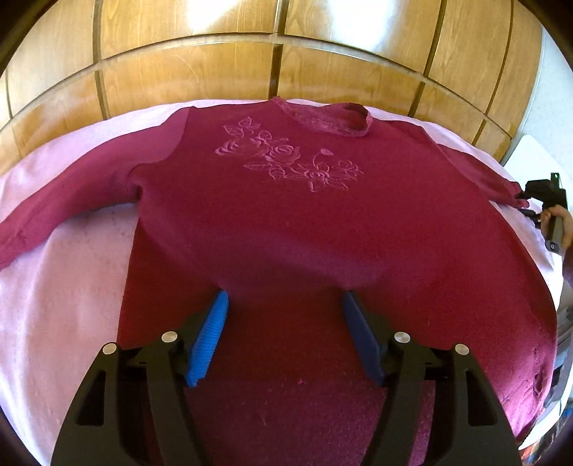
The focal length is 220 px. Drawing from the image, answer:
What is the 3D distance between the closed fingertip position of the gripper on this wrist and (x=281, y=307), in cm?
1.8

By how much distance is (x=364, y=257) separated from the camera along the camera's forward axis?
132 mm

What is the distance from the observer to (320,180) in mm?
170

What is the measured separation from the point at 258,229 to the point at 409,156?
21.1 cm

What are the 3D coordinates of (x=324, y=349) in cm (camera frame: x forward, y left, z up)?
(9.9, -2.0, -5.5)

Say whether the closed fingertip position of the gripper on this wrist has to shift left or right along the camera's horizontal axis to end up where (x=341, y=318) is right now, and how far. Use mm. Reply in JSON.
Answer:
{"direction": "right", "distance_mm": 30}

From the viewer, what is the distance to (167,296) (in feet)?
0.35

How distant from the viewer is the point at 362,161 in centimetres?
19.8

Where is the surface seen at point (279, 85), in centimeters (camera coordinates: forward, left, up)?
(39.1, 1.2, 33.4)

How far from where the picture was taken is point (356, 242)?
0.14 meters

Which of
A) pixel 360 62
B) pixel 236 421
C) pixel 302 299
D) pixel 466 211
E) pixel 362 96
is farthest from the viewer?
pixel 362 96

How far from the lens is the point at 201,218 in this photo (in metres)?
0.13

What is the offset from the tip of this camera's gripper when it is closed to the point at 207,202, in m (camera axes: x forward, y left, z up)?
(0.011, 0.053, 0.060)

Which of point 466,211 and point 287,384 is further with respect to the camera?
point 466,211

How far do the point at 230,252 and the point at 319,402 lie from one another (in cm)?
9.4

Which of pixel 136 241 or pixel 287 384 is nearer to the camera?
pixel 287 384

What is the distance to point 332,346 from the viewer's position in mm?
100

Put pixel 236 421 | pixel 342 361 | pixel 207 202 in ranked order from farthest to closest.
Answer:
pixel 207 202
pixel 342 361
pixel 236 421

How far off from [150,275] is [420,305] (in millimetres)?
168

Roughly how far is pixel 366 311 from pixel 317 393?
0.05 meters

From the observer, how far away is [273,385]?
0.283 feet

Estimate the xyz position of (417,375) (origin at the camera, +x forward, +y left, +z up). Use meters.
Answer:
(0.050, -0.042, -0.043)

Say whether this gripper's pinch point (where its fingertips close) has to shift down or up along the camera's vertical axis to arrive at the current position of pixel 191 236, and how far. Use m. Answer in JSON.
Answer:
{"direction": "up", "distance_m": 0.037}

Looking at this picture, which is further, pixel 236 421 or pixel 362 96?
pixel 362 96

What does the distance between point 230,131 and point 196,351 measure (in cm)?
20.4

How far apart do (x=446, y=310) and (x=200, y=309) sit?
0.16 metres

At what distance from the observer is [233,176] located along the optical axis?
0.528ft
